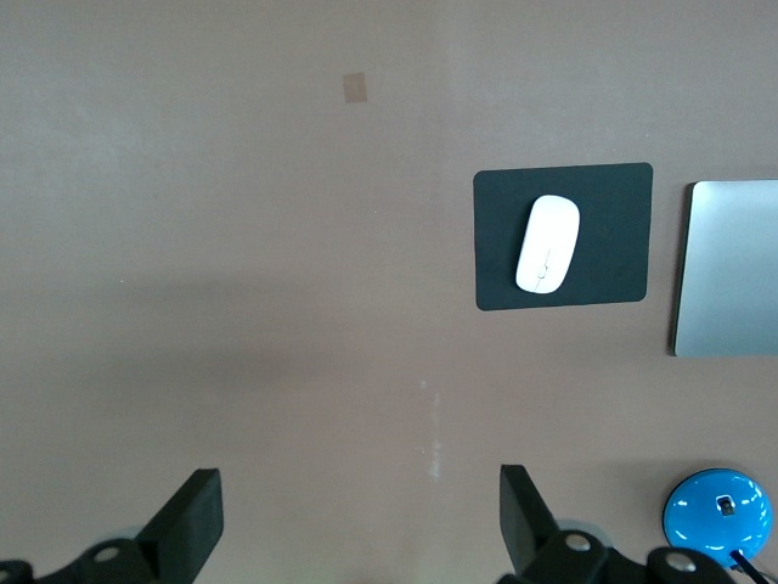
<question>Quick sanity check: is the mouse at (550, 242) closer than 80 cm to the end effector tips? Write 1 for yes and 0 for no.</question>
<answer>1</answer>
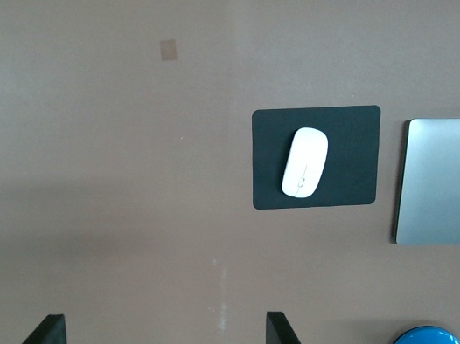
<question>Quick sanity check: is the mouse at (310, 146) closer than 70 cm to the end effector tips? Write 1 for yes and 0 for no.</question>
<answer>1</answer>
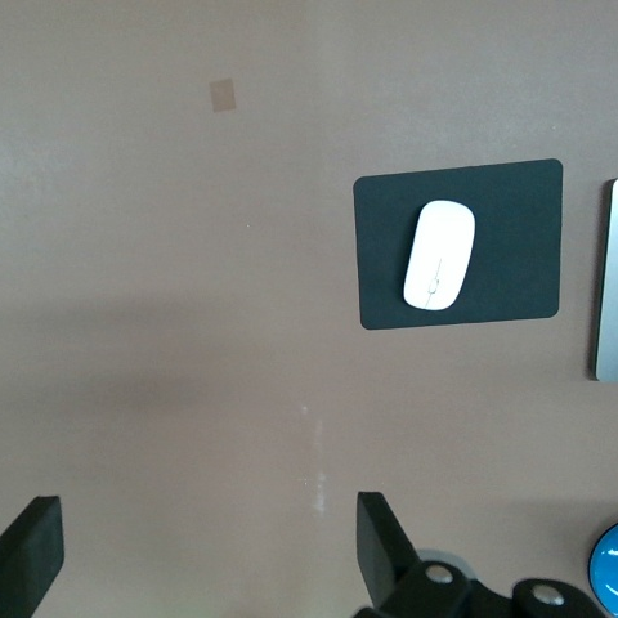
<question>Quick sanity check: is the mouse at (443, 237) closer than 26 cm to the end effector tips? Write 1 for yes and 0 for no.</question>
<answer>0</answer>
